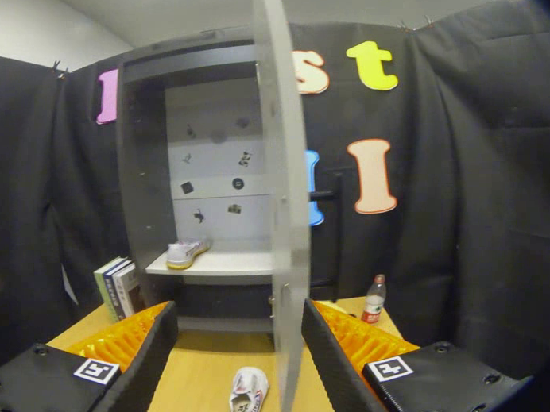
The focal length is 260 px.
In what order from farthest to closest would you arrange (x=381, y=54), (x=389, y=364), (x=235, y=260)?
(x=381, y=54), (x=235, y=260), (x=389, y=364)

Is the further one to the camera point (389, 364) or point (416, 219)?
point (416, 219)

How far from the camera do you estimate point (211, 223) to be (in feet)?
2.76

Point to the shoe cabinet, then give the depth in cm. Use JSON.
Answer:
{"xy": [141, 169], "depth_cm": 61.4}

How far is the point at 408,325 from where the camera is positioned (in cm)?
90.7

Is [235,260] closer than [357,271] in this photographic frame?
Yes

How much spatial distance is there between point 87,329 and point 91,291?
307 mm

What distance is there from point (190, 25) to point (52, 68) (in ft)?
3.43

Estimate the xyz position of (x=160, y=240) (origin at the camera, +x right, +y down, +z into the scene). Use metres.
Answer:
(-0.326, 0.114, 0.689)

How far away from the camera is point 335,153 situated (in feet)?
2.87

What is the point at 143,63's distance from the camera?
491 mm

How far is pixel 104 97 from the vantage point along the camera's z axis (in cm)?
79.5

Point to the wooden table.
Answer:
(198,398)

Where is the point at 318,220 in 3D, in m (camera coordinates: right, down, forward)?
(0.154, 0.058, 0.911)

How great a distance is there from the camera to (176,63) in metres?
0.51

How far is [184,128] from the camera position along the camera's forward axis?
781 mm

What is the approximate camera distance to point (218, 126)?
30.90 inches

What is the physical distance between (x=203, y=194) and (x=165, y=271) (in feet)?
1.10

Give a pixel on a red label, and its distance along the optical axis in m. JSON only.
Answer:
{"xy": [369, 316], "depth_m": 0.706}

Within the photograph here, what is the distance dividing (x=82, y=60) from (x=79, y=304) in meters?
1.62
